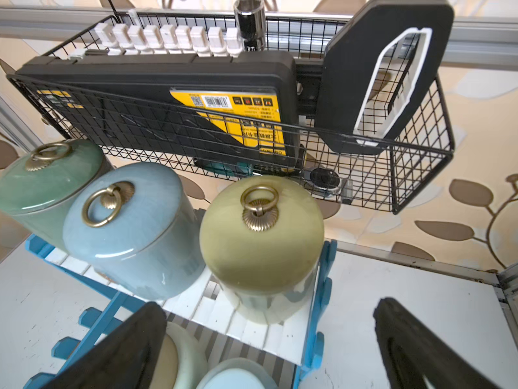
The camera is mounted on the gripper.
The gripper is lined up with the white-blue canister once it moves 0.09 metres left and 0.01 metres up.
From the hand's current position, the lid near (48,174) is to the left.
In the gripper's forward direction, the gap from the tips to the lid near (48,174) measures 0.09 metres.
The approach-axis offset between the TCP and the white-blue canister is 0.05 metres.
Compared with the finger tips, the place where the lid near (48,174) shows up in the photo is higher.
